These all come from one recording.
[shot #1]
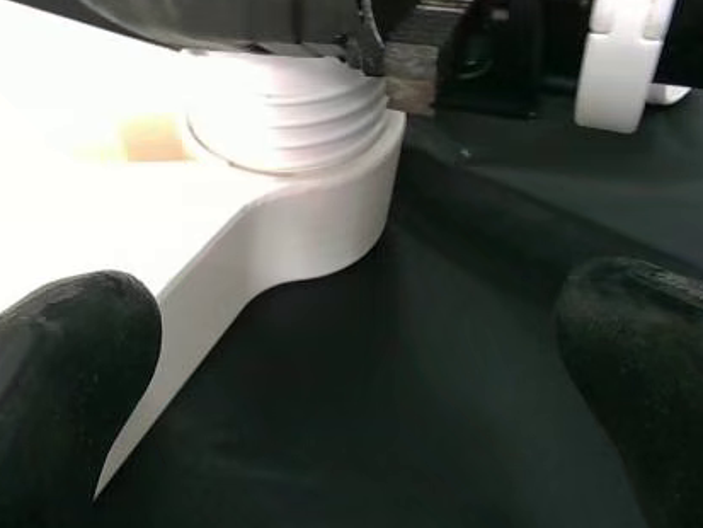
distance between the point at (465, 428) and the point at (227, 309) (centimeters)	6
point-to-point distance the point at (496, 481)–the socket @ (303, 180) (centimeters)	8
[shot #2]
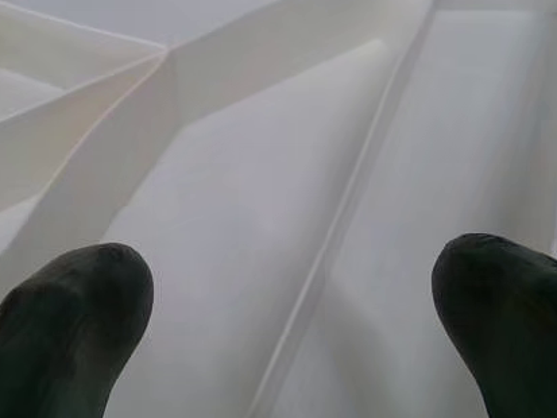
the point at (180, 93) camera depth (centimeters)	18
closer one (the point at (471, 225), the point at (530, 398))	point at (530, 398)
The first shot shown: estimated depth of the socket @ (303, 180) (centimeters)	16
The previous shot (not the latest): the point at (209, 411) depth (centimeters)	16
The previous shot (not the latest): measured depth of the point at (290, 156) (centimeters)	15
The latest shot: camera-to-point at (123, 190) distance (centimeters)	17
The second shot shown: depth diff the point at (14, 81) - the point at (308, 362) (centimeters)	5
